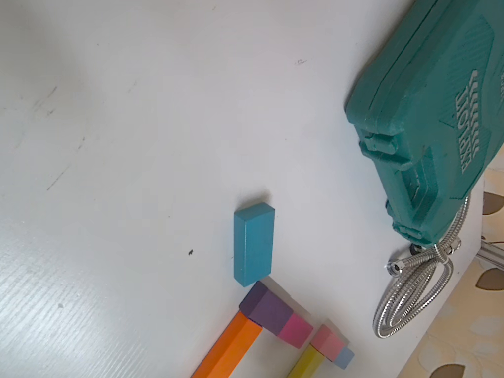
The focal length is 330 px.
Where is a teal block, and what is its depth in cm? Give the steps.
Location: (254, 218)
Edges: (250, 284), (255, 205)
Apparent span = √((255 - 250)² + (284 - 205)²) = 79 px
Physical span ≈ 6.3 cm
Depth = focal length × physical span / apparent span = 330 × 6.3 / 79 = 26.3 cm
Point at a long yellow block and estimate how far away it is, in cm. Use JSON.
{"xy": [311, 357], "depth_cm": 40.9}
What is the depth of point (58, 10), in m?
0.141
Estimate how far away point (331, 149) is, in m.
0.294
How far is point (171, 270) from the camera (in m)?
0.233
